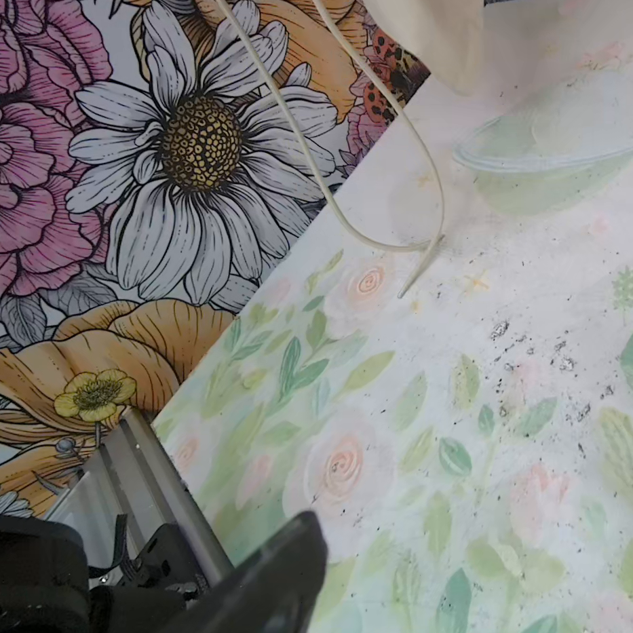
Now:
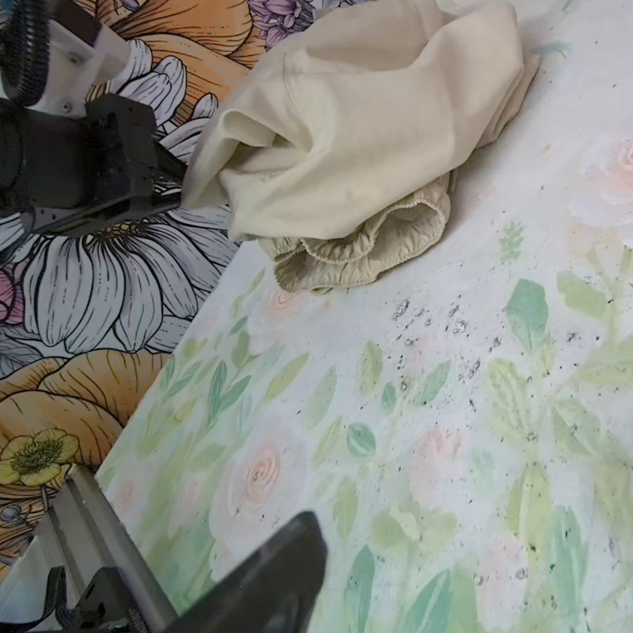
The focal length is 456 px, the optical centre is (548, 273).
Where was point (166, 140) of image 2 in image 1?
[260, 103]
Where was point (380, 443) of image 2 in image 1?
[476, 465]
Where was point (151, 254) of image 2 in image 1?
[228, 213]
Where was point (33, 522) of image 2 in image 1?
[84, 456]
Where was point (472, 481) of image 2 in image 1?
[582, 530]
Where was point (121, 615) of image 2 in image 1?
[188, 578]
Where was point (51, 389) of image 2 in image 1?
[120, 331]
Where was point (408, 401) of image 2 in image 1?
[508, 429]
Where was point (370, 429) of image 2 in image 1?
[465, 448]
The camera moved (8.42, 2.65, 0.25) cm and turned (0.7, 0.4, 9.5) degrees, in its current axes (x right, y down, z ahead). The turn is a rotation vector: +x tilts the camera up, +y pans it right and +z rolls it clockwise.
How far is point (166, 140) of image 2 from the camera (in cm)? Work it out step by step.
Match in image 1: (260, 103)
Lens distortion: small, but non-square pixels can throw off triangulation
Estimated depth ≈ 57.1 cm
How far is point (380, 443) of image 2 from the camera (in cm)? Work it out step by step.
Match in image 1: (476, 465)
Lens distortion: small, but non-square pixels can throw off triangulation
Estimated depth ≈ 31.0 cm
